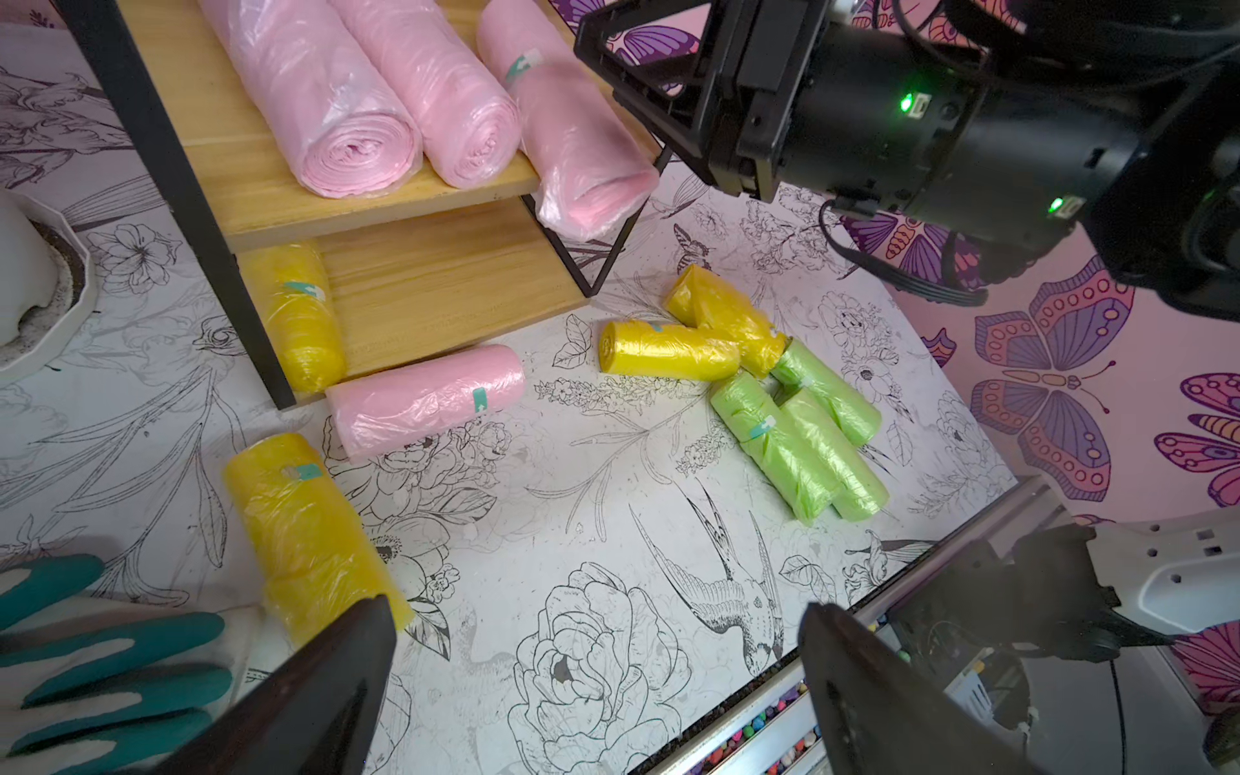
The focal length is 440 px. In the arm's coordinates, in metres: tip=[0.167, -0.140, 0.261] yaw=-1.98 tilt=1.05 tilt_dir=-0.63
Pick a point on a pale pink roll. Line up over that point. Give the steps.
Pale pink roll: pixel (342, 124)
Where the gripper would land: (471, 648)
Error right in the picture ≈ -0.103 m
Error up in the picture ≈ 0.179 m
Picture right, in the arm's axes = (cos(yaw), sin(yaw)) = (cos(-1.98), sin(-1.98)) = (-0.398, -0.917)
Picture up, in the arm's axes = (-sin(yaw), cos(yaw)) = (0.917, -0.398)
Move = error right × picture right + error up × picture up = -0.103 × (-0.398, -0.917) + 0.179 × (0.917, -0.398) = (0.205, 0.023) m
Target = tip + move = (0.167, -0.140) + (0.205, 0.023) = (0.372, -0.117) m
Length of the move = √(0.205² + 0.023²) = 0.206 m
Lined up already (within 0.02 m)? 0.206 ≥ 0.02, so no
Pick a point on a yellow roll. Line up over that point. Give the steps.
Yellow roll: pixel (320, 563)
Where the gripper would land: (471, 648)
Error right in the picture ≈ -0.096 m
Error up in the picture ≈ 0.039 m
Picture right, in the arm's axes = (cos(yaw), sin(yaw)) = (cos(-1.98), sin(-1.98)) = (-0.398, -0.917)
Picture up, in the arm's axes = (-sin(yaw), cos(yaw)) = (0.917, -0.398)
Move = error right × picture right + error up × picture up = -0.096 × (-0.398, -0.917) + 0.039 × (0.917, -0.398) = (0.074, 0.073) m
Target = tip + move = (0.167, -0.140) + (0.074, 0.073) = (0.241, -0.067) m
Length of the move = √(0.074² + 0.073²) = 0.104 m
Lined up already (within 0.02 m)? 0.104 ≥ 0.02, so no
